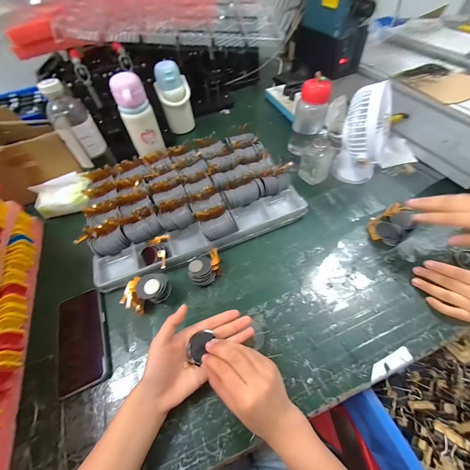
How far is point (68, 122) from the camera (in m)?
0.48
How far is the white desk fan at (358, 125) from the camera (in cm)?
47.9
